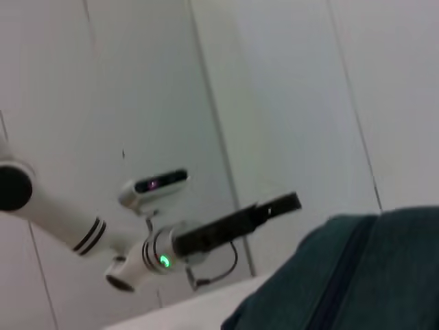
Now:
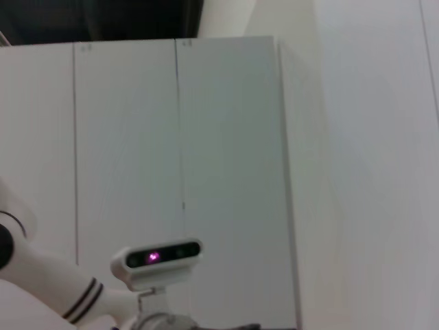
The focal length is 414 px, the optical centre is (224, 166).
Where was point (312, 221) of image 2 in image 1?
[244, 148]
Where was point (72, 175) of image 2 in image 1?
[7, 141]
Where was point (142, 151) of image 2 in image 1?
[75, 108]
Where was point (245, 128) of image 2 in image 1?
[171, 73]
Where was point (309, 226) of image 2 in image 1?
[242, 153]
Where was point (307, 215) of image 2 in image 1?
[240, 144]
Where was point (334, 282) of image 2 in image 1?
[270, 194]
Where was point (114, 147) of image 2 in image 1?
[45, 107]
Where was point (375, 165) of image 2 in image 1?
[293, 89]
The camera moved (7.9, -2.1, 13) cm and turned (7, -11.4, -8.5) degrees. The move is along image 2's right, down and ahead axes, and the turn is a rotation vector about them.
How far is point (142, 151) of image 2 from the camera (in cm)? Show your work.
Same point in image 1: (75, 108)
Lens distortion: small
Without the rotation = (75, 108) rotated by (-7, 11.4, 8.5) degrees = (170, 146)
Shift in x = 170 - 142 = 28 px
Pixels from centre = 170 - 224 = -54 px
Depth = (focal length × move right - pixels from centre × move ahead) / shift = (414 × 7.9 - (-54) × 13) / 28 = (3270.6 - (-702)) / 28 = 3972.6 / 28 = 141.9 cm
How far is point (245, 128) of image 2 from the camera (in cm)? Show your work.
Same point in image 1: (171, 73)
Lens distortion: small
Without the rotation = (171, 73) rotated by (-7, 11.4, 8.5) degrees = (264, 125)
Shift in x = 264 - 245 = 19 px
Pixels from centre = 264 - 224 = 40 px
Depth = (focal length × move right - pixels from centre × move ahead) / shift = (414 × 7.9 - 40 × 13) / 19 = (3270.6 - 520) / 19 = 2750.6 / 19 = 144.8 cm
